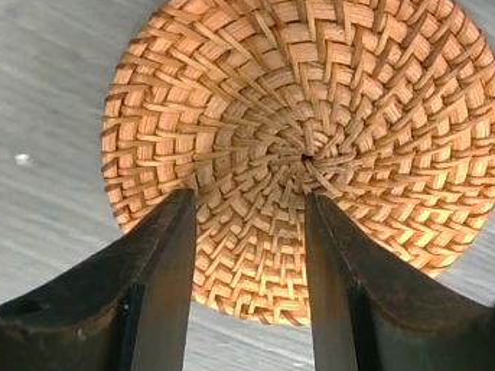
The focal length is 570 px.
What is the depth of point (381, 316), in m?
0.067
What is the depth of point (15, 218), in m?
0.157
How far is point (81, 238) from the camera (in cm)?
16.1
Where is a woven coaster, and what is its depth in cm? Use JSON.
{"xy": [293, 75], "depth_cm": 13.7}
